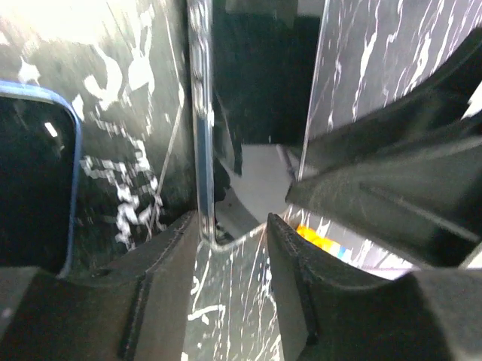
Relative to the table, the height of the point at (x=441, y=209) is 9 cm.
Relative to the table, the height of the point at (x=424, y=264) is 9 cm.
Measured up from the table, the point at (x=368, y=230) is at 7 cm.
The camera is 10 cm above the table.
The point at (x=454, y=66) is 6 cm above the table.
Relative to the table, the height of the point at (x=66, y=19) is 0 cm.
